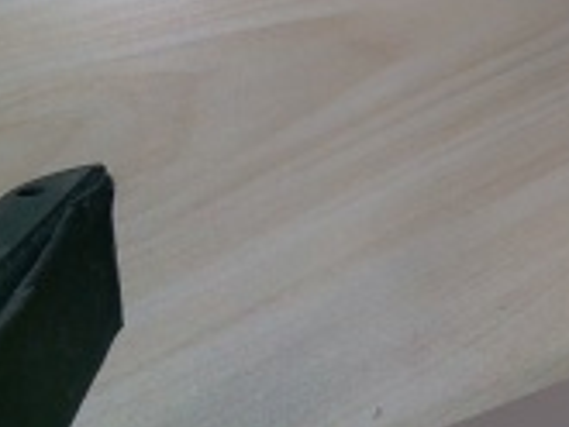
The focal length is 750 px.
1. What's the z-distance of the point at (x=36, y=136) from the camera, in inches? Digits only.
7.0
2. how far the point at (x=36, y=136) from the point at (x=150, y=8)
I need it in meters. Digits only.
0.050
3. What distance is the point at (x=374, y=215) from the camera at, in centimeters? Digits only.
17.3
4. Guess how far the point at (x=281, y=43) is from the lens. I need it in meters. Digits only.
0.199
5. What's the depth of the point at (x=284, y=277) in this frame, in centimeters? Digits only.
16.2
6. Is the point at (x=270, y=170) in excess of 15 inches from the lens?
No.
